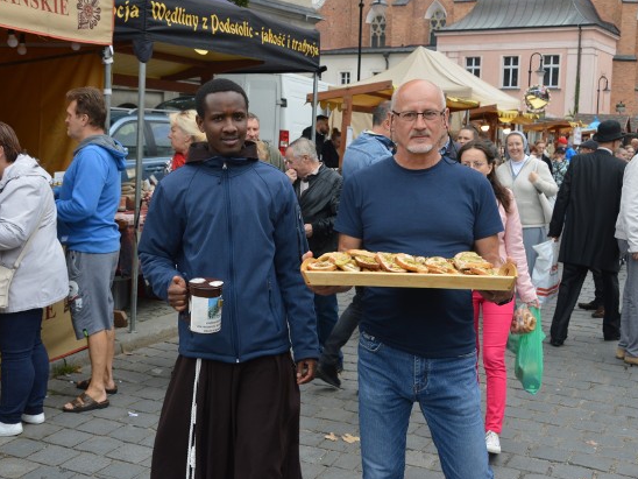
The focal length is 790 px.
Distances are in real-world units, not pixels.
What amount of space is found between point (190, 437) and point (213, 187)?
94 centimetres

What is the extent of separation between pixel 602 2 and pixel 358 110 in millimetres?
48693

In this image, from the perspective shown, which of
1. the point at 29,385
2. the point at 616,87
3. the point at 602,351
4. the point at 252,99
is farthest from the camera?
the point at 616,87

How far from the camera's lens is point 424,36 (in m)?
59.1

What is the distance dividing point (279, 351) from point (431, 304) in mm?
616

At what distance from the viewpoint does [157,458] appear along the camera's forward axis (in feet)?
9.71

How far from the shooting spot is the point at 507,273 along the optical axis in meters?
2.61

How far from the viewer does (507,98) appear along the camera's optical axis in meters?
18.1

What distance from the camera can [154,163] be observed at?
1133cm

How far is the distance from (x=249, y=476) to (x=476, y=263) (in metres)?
1.13

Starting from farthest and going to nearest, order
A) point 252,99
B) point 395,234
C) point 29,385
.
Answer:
point 252,99
point 29,385
point 395,234

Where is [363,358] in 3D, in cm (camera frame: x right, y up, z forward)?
(17, -46, 303)

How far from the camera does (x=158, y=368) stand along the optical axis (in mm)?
6192

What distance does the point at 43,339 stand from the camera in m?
5.79

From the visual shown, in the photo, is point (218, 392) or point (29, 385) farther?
point (29, 385)

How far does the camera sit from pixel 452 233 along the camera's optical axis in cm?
283

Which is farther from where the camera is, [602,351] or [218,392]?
[602,351]

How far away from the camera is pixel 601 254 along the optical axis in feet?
24.1

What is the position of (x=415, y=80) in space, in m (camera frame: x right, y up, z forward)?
(0.36, 0.60, 2.96)

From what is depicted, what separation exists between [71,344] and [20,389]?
5.07 ft

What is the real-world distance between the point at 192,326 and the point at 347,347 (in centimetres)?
434

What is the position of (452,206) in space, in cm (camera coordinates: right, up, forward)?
(48, 12, 283)

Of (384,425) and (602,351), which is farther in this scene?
(602,351)
